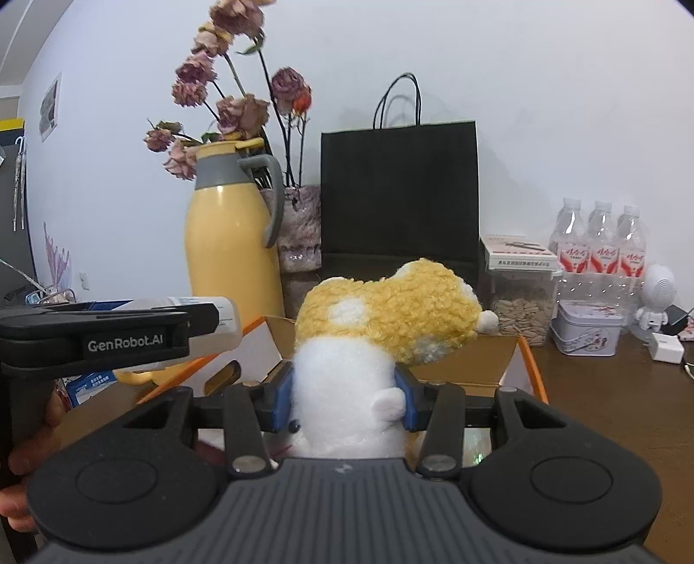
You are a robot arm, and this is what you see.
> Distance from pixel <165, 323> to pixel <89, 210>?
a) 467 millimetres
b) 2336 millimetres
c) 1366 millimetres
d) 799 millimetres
c
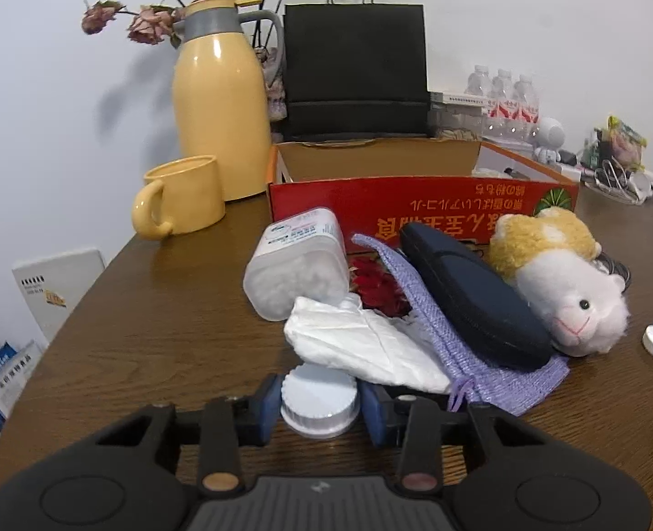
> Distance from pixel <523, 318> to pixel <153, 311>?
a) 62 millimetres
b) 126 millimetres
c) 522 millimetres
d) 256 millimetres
d
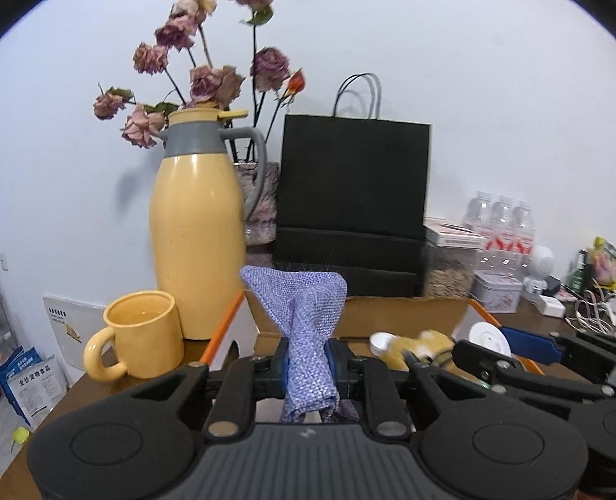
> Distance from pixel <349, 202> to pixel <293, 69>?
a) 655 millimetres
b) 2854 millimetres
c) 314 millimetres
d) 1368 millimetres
c
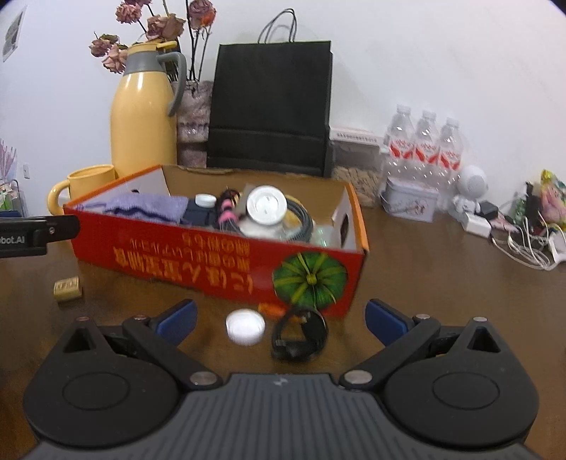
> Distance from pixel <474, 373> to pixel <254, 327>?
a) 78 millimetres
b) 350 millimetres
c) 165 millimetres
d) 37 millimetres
c
